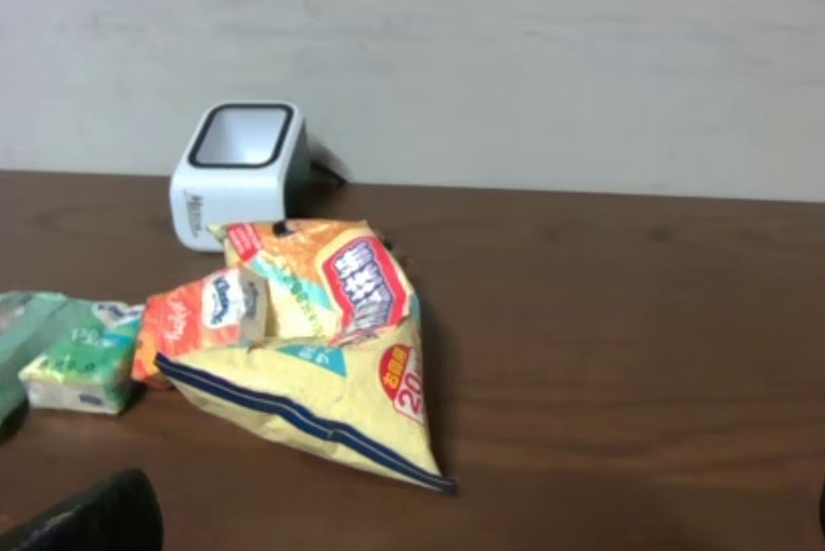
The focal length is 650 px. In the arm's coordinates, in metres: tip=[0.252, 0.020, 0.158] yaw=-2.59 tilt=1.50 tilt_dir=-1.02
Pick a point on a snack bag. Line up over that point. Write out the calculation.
Snack bag: at (205, 315)
Spot straight below the gripper: below the picture
Gap right in the picture ≈ -0.149 m
Gap up in the picture ≈ 0.229 m
Picture right, in the arm's axes = (cos(yaw), sin(yaw)) = (cos(-2.59), sin(-2.59)) = (-0.852, -0.524)
Picture up, in the arm's axes = (-sin(yaw), cos(yaw)) = (0.524, -0.852)
Move = gap right × picture right + gap up × picture up = -0.149 × (-0.852, -0.524) + 0.229 × (0.524, -0.852) = (0.247, -0.117) m
Target = tip + move = (0.252, 0.020) + (0.247, -0.117) = (0.499, -0.097) m
Length of the move = √(0.247² + (-0.117)²) = 0.273 m
Lined up before moving (within 0.02 m)? 0.273 ≥ 0.02, so no
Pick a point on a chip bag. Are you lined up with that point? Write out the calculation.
Chip bag: at (319, 389)
Spot straight below the gripper: below the picture
Gap right in the picture ≈ -0.069 m
Gap up in the picture ≈ 0.154 m
Picture right, in the arm's axes = (cos(yaw), sin(yaw)) = (cos(-2.59), sin(-2.59)) = (-0.852, -0.524)
Picture up, in the arm's axes = (-sin(yaw), cos(yaw)) = (0.524, -0.852)
Move = gap right × picture right + gap up × picture up = -0.069 × (-0.852, -0.524) + 0.154 × (0.524, -0.852) = (0.139, -0.095) m
Target = tip + move = (0.252, 0.020) + (0.139, -0.095) = (0.391, -0.075) m
Length of the move = √(0.139² + (-0.095)²) = 0.168 m
Lined up (within 0.02 m)? 0.168 ≥ 0.02, so no
